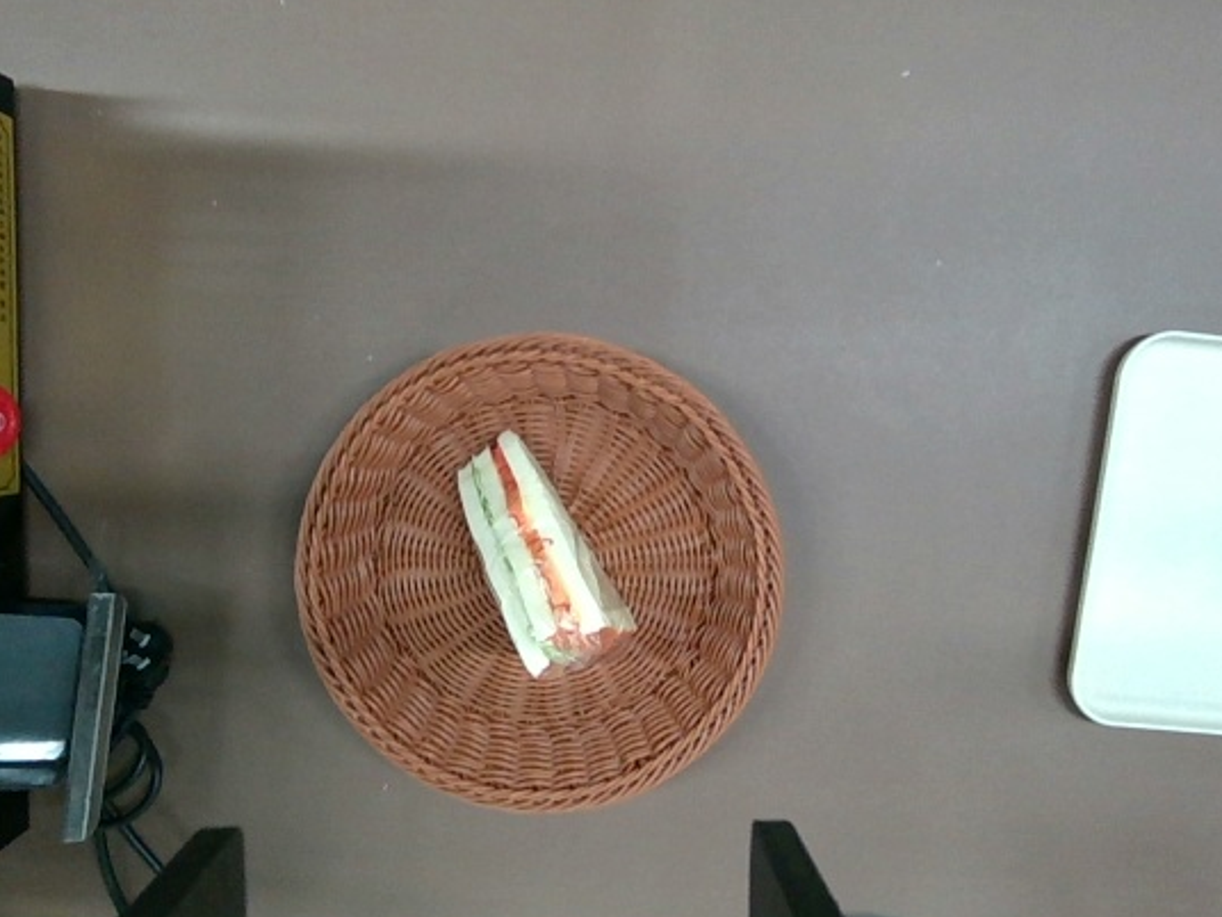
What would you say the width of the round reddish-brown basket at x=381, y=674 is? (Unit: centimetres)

about 29.2cm

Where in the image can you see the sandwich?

x=539, y=557

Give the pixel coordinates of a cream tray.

x=1211, y=605

